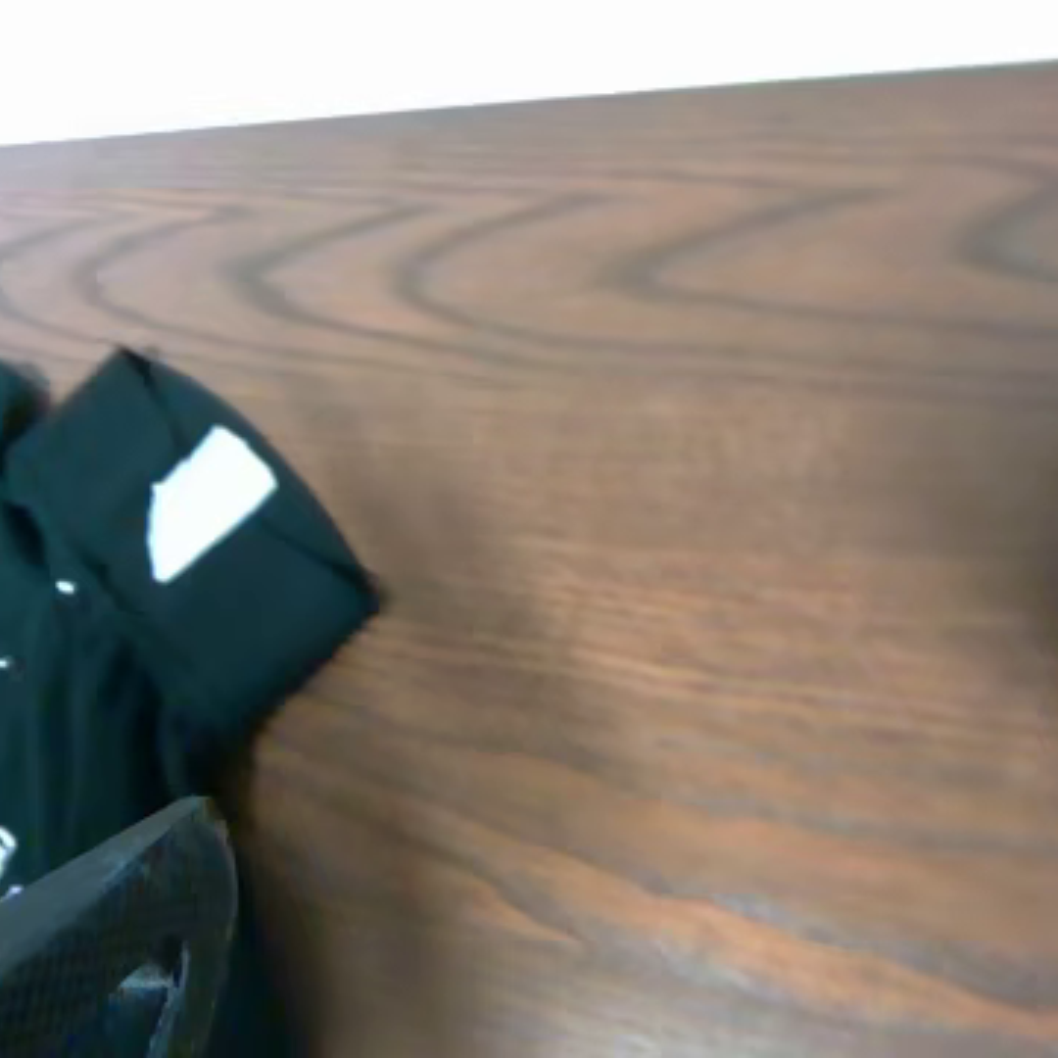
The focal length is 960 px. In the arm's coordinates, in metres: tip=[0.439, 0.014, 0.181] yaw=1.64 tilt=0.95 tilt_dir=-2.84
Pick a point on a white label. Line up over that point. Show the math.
White label: pixel (213, 489)
Where the gripper would land: (864, 973)
Error right in the image ≈ -0.243 m
Error up in the image ≈ 0.179 m
Image right, in the arm's axes = (cos(yaw), sin(yaw)) = (cos(1.64), sin(1.64)) = (-0.069, 0.998)
Image up, in the arm's axes = (-sin(yaw), cos(yaw)) = (-0.998, -0.069)
Move = error right × image right + error up × image up = -0.243 × (-0.069, 0.998) + 0.179 × (-0.998, -0.069) = (-0.162, -0.255) m
Target = tip + move = (0.439, 0.014) + (-0.162, -0.255) = (0.277, -0.241) m
Distance to move = √((-0.162)² + (-0.255)²) = 0.302 m
Lined up before moving (within 0.02 m)? 0.302 ≥ 0.02, so no
